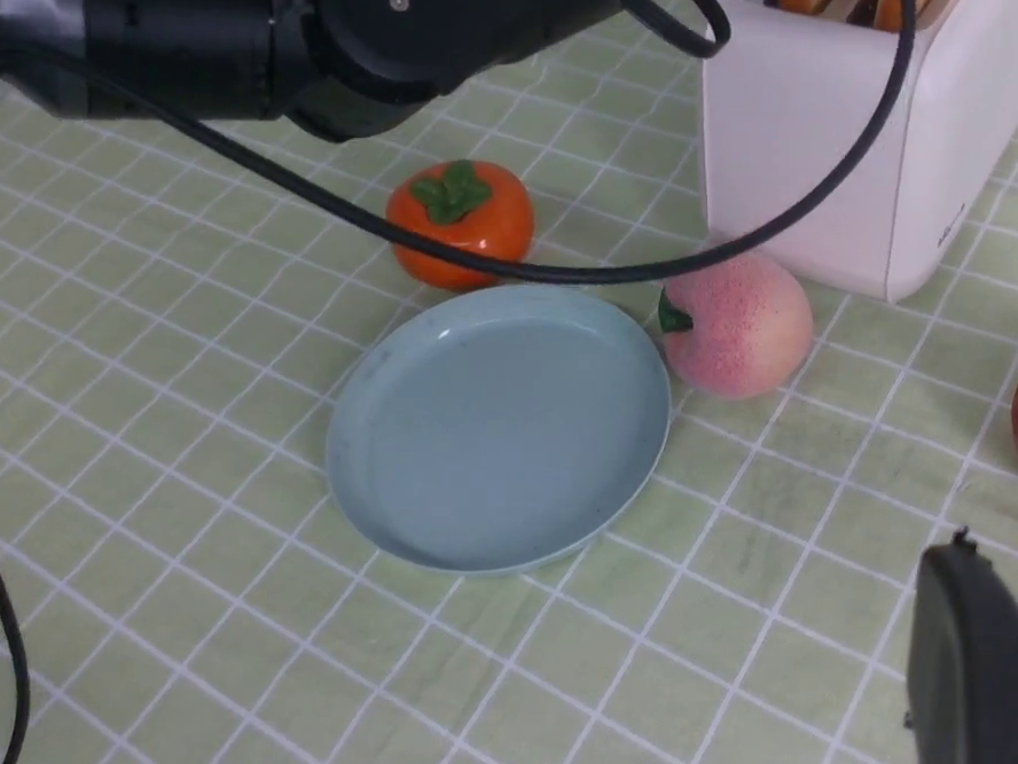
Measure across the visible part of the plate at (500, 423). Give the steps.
Actual span ≈ 18.6 cm
Edges: (329, 429), (667, 429)
Span in pixels = 667 - 329 = 338 px
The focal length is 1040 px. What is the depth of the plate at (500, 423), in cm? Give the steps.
Distance = focal length · actual span / span in pixels = 1040 · 18.6 / 338 = 57.2 cm
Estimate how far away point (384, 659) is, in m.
0.50
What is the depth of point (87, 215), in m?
0.77
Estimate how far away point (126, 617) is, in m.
0.54
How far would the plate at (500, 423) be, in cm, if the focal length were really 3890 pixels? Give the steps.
Distance = focal length · actual span / span in pixels = 3890 · 18.6 / 338 = 214.1 cm
